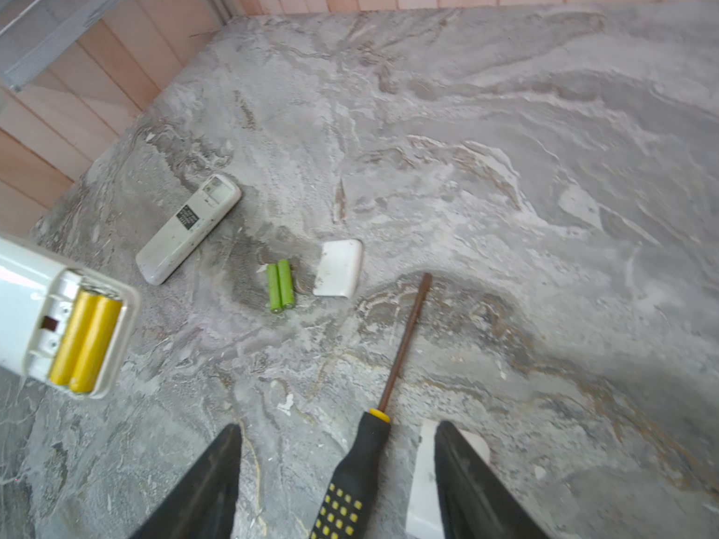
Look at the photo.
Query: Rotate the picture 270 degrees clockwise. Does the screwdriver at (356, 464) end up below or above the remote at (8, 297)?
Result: above
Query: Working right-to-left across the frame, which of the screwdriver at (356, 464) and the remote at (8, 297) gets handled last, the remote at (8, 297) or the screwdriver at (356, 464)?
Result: the remote
